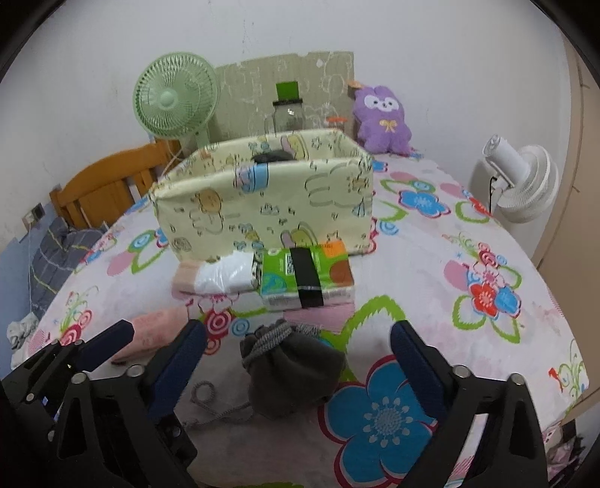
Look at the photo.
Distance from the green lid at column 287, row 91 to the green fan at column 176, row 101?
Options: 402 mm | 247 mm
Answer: 247 mm
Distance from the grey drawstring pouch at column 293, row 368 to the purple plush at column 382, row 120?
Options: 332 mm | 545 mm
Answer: 545 mm
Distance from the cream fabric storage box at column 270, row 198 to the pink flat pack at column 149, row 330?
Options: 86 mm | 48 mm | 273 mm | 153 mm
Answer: 153 mm
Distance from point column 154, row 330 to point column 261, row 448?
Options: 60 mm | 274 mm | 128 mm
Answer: 128 mm
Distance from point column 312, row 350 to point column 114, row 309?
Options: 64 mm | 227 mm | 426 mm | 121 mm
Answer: 227 mm
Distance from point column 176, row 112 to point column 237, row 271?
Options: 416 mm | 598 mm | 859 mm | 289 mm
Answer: 416 mm
